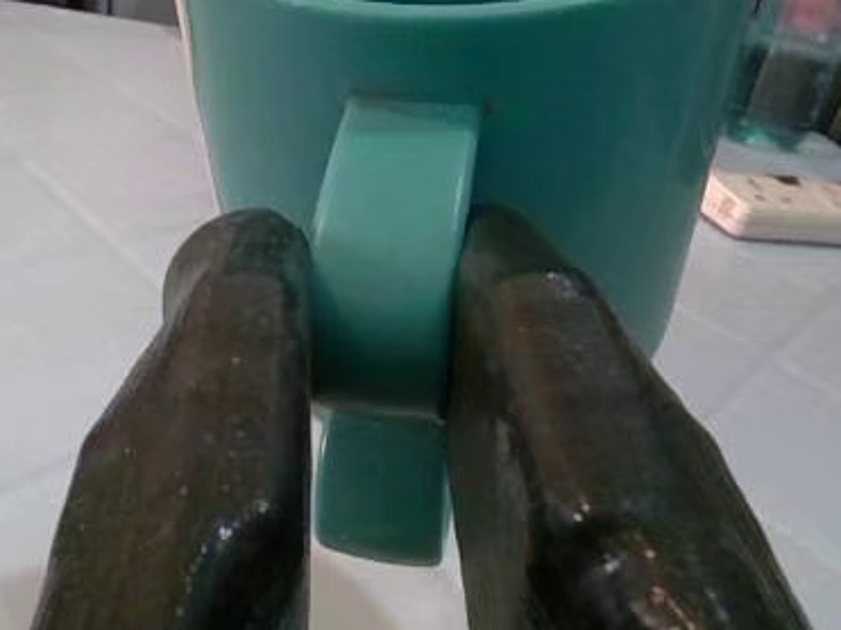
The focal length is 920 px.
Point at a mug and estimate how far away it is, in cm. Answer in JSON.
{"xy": [565, 28], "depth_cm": 9.7}
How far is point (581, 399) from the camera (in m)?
0.06
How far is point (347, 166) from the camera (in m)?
0.10
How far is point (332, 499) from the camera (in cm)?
10.0
